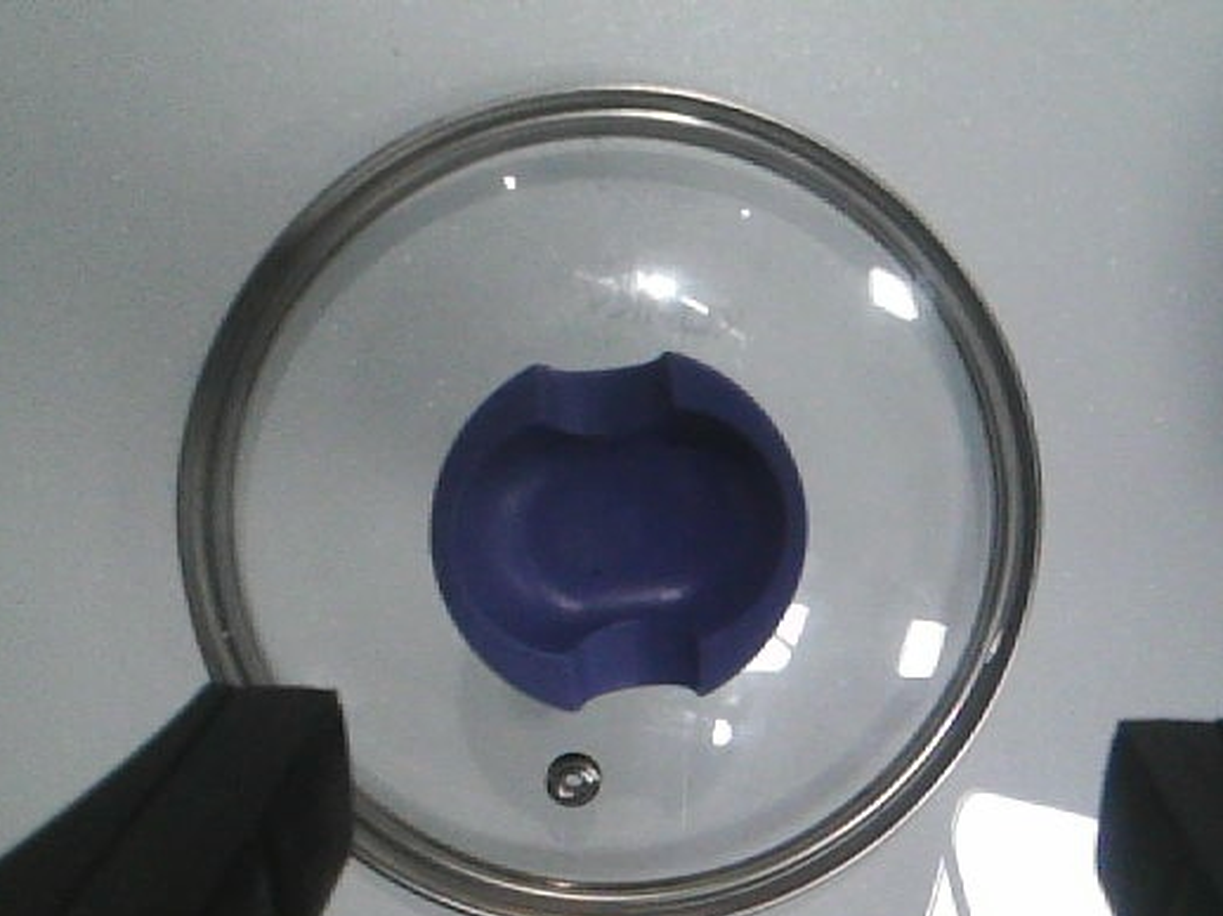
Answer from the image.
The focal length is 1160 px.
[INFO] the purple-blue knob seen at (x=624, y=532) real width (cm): 6
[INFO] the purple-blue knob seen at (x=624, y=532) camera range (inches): 8
